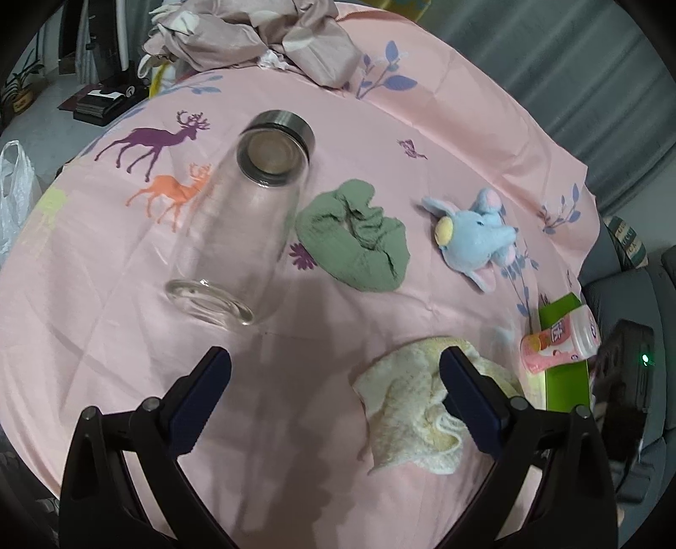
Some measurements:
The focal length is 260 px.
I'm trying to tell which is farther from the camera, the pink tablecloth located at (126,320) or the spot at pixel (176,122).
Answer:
The spot at pixel (176,122)
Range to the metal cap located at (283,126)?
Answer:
Around 174 millimetres
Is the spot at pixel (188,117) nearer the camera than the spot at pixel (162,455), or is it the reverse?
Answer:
The spot at pixel (162,455)
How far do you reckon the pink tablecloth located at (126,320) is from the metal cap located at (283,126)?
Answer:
Around 178 millimetres
